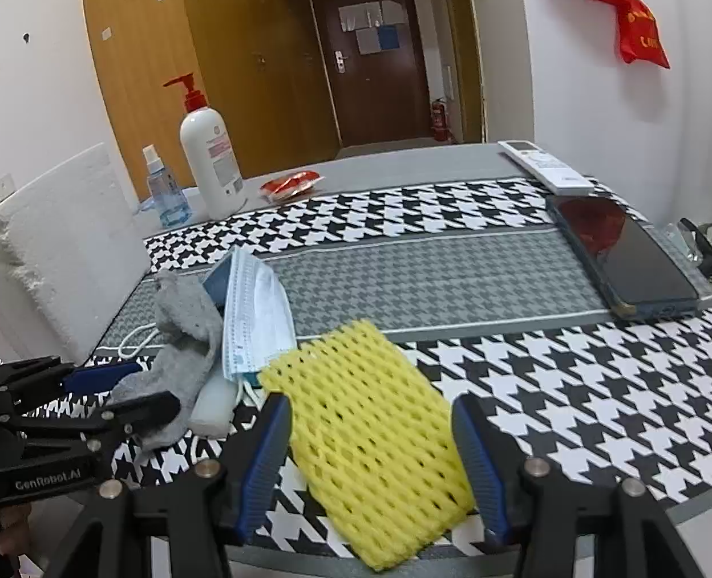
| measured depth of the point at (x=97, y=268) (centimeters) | 27 |
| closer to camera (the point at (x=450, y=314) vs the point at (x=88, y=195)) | point at (x=450, y=314) |
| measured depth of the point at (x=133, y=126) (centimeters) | 130 |
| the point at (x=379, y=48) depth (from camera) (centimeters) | 301 |
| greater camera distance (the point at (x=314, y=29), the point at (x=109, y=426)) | point at (x=314, y=29) |
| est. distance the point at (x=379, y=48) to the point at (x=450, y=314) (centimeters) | 379 |
